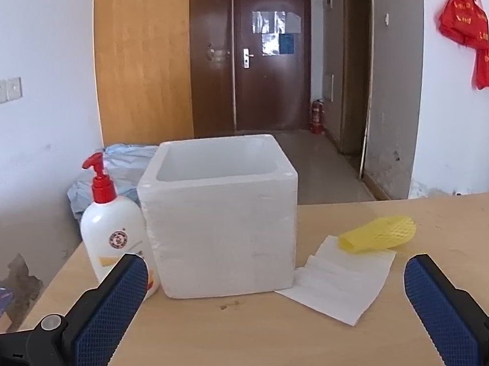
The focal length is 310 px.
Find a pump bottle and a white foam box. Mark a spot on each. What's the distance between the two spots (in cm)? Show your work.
Pump bottle: at (113, 229), depth ≈ 29.7 cm
White foam box: at (219, 219), depth ≈ 31.9 cm
Offset across the image ≈ 11.7 cm
Depth offset = 31.9 - 29.7 = 2.2 cm
Straight-line distance = sqrt(offset across the image^2 + depth offset^2) = sqrt(11.7^2 + 2.2^2) = 11.9 cm
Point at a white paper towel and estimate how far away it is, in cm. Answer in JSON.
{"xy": [341, 281], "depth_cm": 37.8}
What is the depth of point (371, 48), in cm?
219.3
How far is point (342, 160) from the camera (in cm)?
303.5
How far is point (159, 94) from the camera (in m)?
1.563
